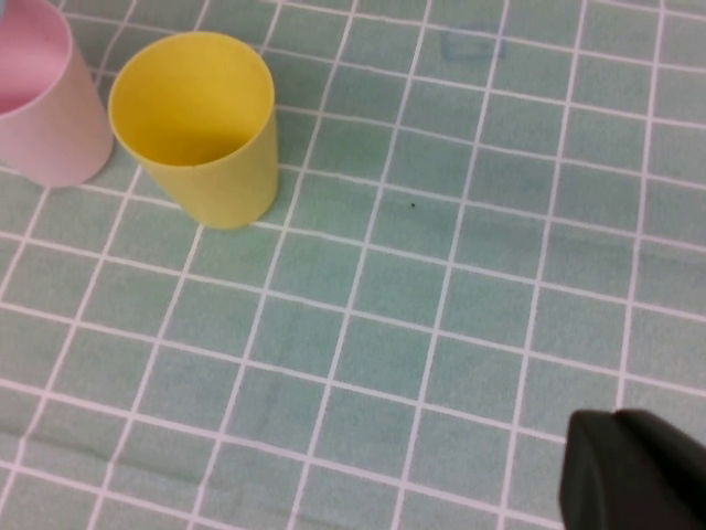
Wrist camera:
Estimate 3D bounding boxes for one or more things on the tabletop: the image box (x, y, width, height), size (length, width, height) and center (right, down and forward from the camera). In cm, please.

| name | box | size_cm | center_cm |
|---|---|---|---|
| yellow plastic cup | [108, 32, 170, 197] | [7.5, 7.5, 8.7] | [-7.4, -6.3, 35.5] |

